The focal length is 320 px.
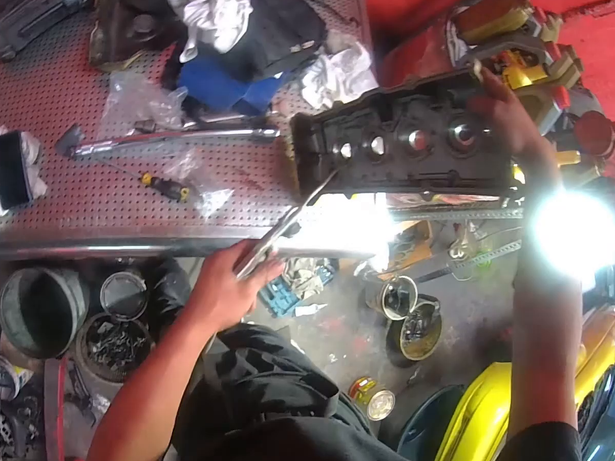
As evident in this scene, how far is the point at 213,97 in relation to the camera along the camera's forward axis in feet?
1.978

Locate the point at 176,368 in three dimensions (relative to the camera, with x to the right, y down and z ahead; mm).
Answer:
(-135, 144, 287)

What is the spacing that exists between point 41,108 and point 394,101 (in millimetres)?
707

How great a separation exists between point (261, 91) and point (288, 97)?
0.319 feet

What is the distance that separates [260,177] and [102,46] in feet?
1.566

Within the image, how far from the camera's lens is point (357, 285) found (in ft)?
4.757

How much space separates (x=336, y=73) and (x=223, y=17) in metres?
0.303

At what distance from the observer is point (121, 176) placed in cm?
55.3

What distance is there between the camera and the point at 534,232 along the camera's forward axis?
298 millimetres

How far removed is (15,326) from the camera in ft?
2.198

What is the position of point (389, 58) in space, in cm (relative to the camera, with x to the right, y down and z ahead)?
(27.0, -54.2, 86.2)

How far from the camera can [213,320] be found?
0.313m

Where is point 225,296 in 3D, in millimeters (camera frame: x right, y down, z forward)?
(-86, 69, 320)

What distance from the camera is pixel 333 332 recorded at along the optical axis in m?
1.422

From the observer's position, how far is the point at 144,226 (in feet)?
1.826

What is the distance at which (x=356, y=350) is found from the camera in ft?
4.869
